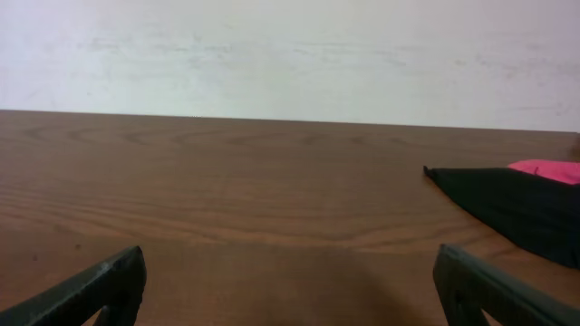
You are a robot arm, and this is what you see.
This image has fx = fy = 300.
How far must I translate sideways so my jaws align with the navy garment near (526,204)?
right 30.2 cm

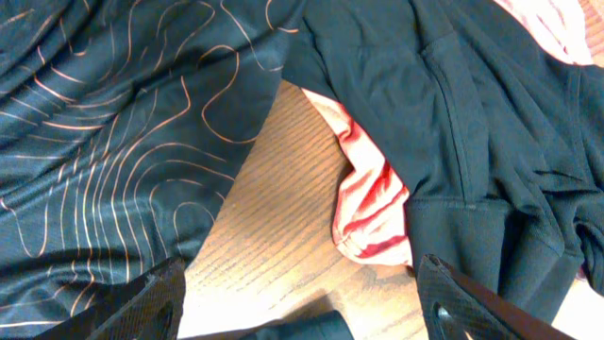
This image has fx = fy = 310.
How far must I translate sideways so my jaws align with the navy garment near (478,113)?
right 13.4 cm

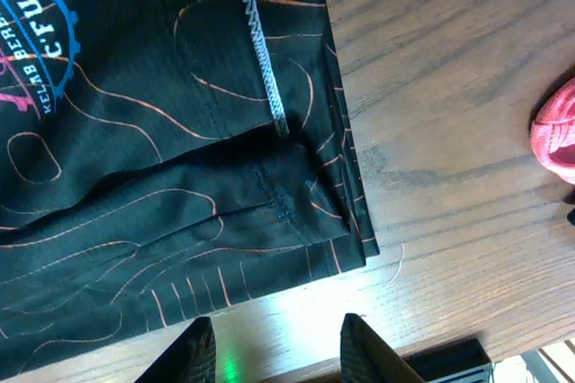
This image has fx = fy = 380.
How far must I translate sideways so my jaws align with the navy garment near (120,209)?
left 5.7 cm

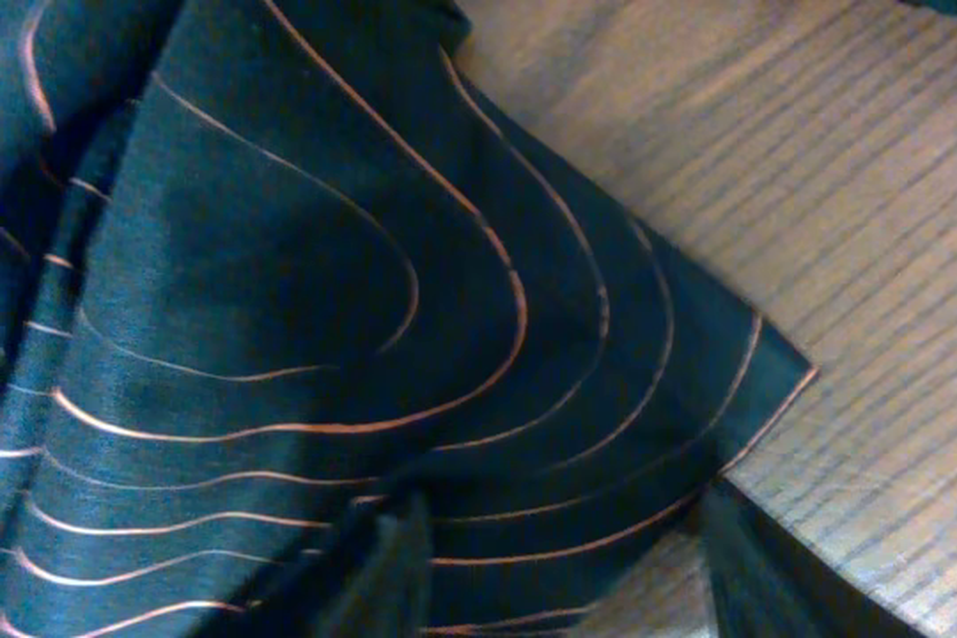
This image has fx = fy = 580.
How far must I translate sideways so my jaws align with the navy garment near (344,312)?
left 3.4 cm

